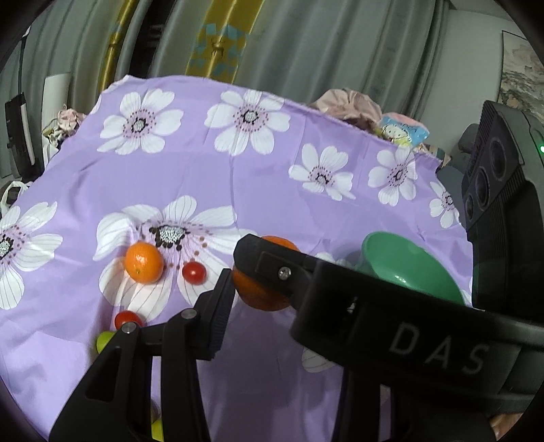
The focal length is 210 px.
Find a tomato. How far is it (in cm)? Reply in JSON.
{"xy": [194, 273], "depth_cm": 21.0}
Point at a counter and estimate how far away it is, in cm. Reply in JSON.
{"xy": [238, 176], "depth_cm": 47.4}
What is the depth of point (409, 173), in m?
0.644
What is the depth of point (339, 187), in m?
0.650
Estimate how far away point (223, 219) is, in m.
0.324
